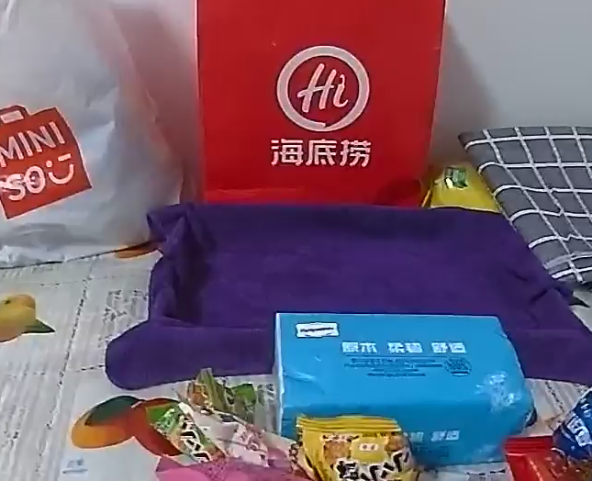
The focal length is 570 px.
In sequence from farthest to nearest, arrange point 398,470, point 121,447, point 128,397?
1. point 128,397
2. point 121,447
3. point 398,470

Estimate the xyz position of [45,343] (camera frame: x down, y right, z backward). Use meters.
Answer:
(0.077, -0.202, -0.418)

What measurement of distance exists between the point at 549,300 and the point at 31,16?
1.597 ft

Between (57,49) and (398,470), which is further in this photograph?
(57,49)

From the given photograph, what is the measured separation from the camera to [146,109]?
0.514 meters

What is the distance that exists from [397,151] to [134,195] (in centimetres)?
25.8

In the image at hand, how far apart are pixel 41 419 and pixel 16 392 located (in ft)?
0.124

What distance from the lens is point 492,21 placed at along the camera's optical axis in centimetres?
60.5

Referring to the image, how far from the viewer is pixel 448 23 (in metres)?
0.602

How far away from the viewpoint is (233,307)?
1.523ft

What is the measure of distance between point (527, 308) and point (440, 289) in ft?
0.270

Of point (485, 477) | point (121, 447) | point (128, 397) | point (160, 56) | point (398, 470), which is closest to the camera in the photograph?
point (398, 470)

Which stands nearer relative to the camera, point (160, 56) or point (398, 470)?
point (398, 470)

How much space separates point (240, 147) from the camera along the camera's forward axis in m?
0.538

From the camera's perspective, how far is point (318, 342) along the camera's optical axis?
340 mm

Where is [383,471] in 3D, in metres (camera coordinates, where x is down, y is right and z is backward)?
(0.112, 0.043, -0.257)

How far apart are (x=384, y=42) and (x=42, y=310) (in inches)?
15.25

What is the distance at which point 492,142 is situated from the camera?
62.7cm

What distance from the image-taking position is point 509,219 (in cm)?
55.9

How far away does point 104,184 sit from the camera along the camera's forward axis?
19.36 inches

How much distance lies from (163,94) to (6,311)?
0.945ft

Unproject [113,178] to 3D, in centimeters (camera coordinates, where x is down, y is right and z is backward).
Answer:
(-6.0, -16.5, -49.4)

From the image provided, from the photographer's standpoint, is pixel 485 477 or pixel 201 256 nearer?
pixel 485 477
